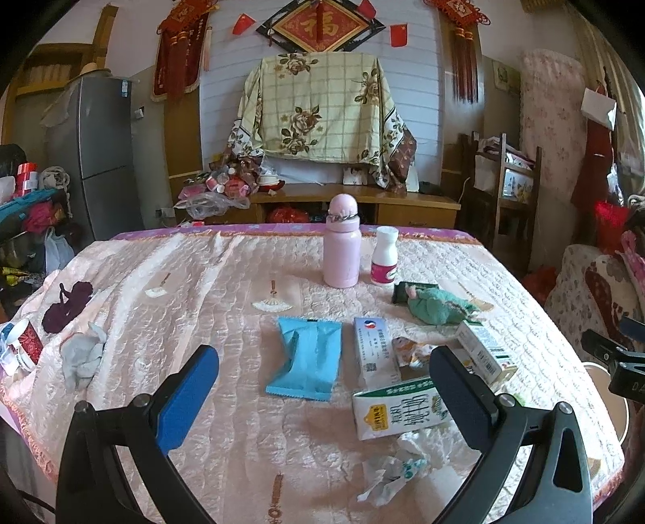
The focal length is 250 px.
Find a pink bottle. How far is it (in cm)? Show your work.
Pixel: (343, 242)
Edge pixels: (340, 288), (344, 194)
Span in the image = √((344 − 340)² + (288 − 194)²) = 94 px
Real span ≈ 17.1 cm
Depth = focal length × real span ÷ span in the image = 250 × 17.1 ÷ 94 = 45.5 cm
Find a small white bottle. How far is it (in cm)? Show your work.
Pixel: (385, 262)
Edge pixels: (382, 284), (387, 226)
Span in the image = √((387 − 382)² + (284 − 226)²) = 58 px
Real span ≈ 11.0 cm
Depth = focal length × real span ÷ span in the image = 250 × 11.0 ÷ 58 = 47.4 cm
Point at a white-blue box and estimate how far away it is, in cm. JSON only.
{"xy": [373, 349], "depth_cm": 30.0}
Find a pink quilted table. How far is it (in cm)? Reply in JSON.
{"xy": [202, 290], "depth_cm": 44.8}
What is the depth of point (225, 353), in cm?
31.9
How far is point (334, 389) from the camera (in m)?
0.27
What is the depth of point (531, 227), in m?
1.16
